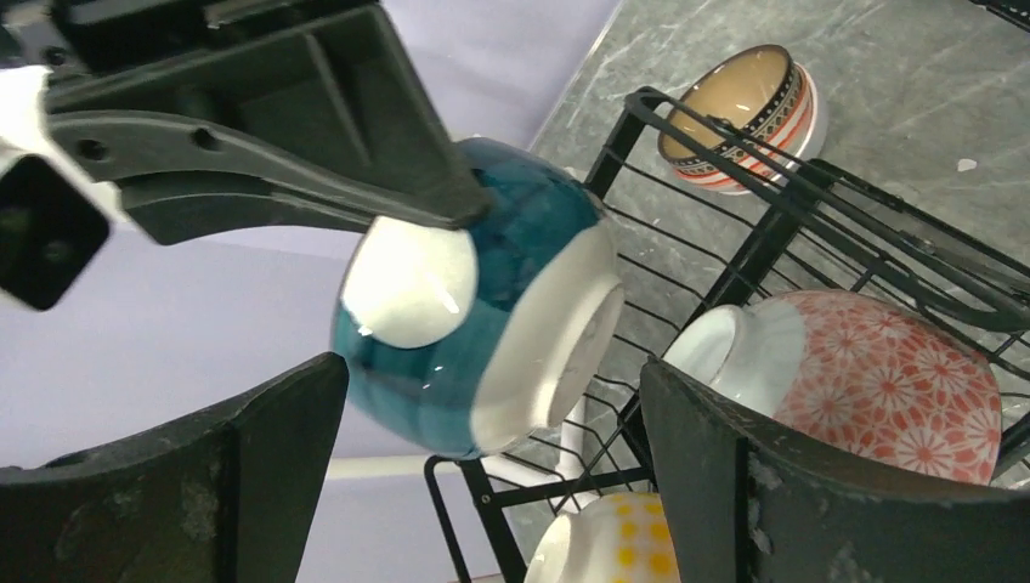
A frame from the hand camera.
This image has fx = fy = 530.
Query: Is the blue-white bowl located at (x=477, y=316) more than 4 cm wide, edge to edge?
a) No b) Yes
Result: b)
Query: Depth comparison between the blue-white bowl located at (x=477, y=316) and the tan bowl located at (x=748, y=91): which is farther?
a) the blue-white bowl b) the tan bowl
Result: b)
